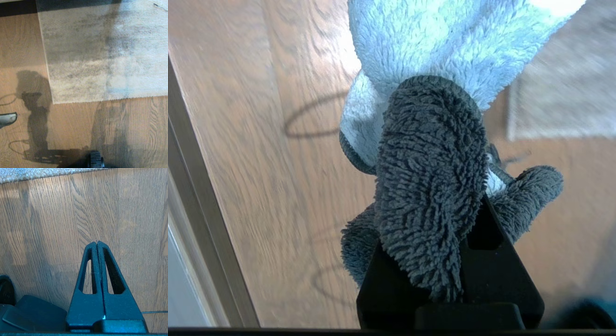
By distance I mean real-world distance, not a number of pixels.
Point x=332, y=178 and point x=306, y=170 sit about 1.4 in from each other.
Straight-line distance, point x=243, y=89 to point x=269, y=150: 3.2 in.
Between point x=197, y=112 and point x=505, y=149, the distance is 15.5 in.
The distance from the camera to point x=306, y=170 is 16.5 in.
The depth of point x=243, y=89 is 14.8 in.
